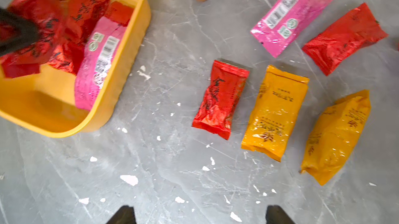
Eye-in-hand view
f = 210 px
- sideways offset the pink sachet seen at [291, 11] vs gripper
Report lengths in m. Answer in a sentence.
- I need to move sideways to line up with the pink sachet seen at [291, 11], and the move is 0.131 m right.
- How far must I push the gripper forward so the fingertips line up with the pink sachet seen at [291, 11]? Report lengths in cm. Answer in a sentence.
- Looking down the gripper's axis, the fingertips are behind the pink sachet seen at [291, 11] by 25.0 cm.
